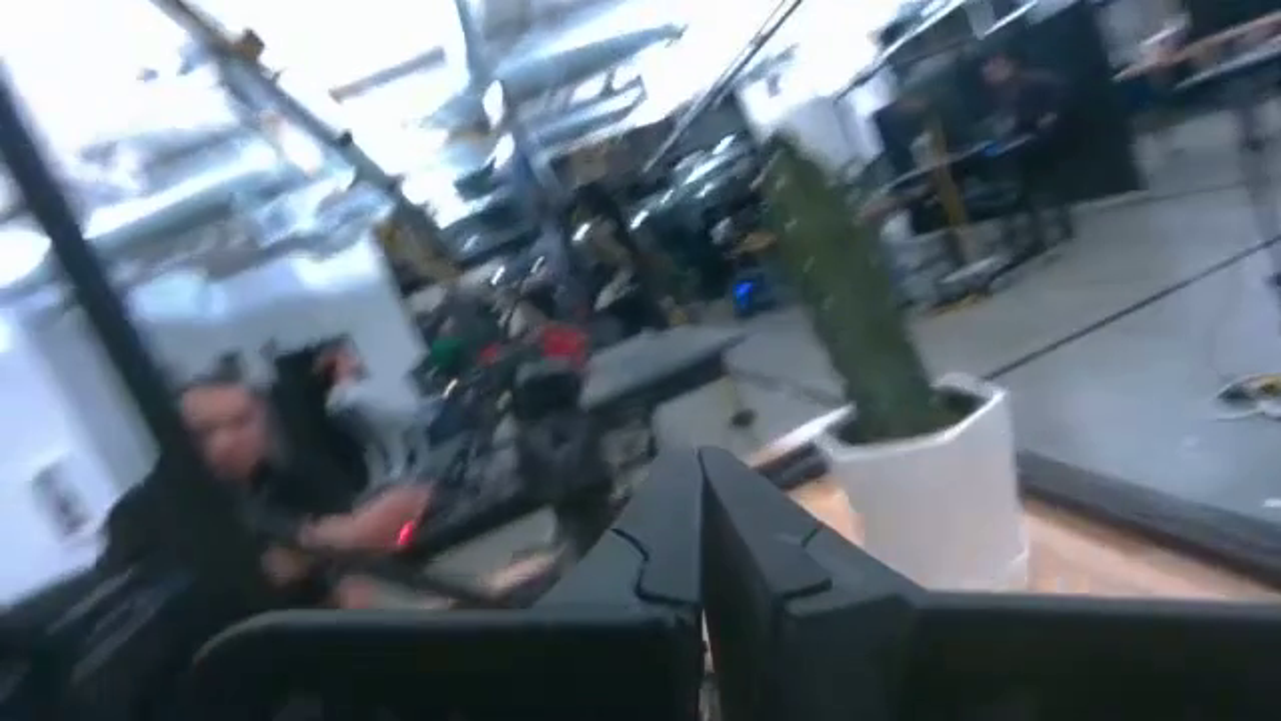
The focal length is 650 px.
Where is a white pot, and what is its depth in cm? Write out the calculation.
Position in the image: (931, 483)
Endpoints: (865, 536), (1015, 467)
Span in the image = √((1015 - 865)² + (536 - 467)²) = 165 px
True span ≈ 11.7 cm
Distance = focal length · true span / span in the image = 650 · 11.7 / 165 = 46.1 cm
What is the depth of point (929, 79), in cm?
486.2
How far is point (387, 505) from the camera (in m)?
1.058
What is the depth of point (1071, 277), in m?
4.095
